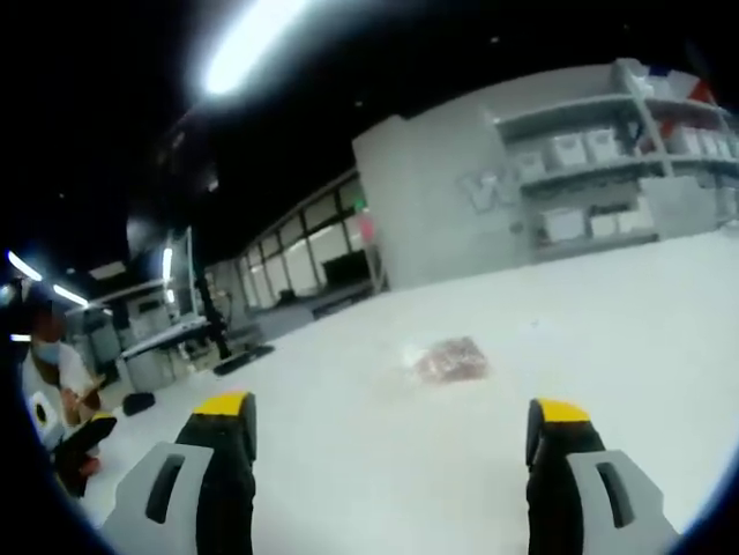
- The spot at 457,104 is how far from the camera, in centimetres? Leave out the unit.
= 214
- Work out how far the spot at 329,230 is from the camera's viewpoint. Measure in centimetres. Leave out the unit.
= 406
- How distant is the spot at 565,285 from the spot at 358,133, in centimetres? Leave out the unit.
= 303
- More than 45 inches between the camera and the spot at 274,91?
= Yes
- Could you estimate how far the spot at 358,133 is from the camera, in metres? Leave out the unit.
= 2.64
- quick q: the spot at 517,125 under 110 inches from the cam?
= Yes
